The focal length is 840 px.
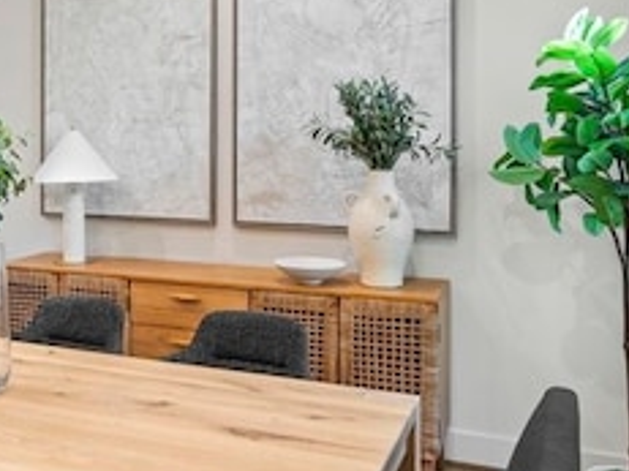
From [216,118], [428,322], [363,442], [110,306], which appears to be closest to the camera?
[363,442]

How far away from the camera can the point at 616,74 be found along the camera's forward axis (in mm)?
2645

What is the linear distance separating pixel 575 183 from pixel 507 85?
865mm

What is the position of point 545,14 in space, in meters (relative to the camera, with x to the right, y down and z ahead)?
(0.86, -0.85, 3.42)

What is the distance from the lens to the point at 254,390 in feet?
6.39

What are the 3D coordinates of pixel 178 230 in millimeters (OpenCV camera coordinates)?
(-637, -25, 3855)

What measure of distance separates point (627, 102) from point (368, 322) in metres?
1.16

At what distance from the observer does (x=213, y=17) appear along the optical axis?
3713 mm

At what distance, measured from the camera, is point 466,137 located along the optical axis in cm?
352

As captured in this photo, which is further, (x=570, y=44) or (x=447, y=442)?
(x=447, y=442)

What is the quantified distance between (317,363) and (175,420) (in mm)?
1633

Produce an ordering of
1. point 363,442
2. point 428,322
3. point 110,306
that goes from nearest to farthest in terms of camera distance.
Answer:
point 363,442, point 110,306, point 428,322

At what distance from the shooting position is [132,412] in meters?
1.75

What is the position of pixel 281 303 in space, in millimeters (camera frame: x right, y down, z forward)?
(-142, 258, 3303)

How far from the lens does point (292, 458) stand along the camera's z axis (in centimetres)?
155

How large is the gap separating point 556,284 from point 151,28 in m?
2.01

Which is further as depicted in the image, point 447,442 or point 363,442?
point 447,442

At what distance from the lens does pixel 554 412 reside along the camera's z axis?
5.10 ft

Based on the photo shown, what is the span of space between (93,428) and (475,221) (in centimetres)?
223

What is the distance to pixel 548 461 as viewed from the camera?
1322 mm

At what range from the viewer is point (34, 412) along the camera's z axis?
170 cm

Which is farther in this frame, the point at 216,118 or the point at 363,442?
the point at 216,118

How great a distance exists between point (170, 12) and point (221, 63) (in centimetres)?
35
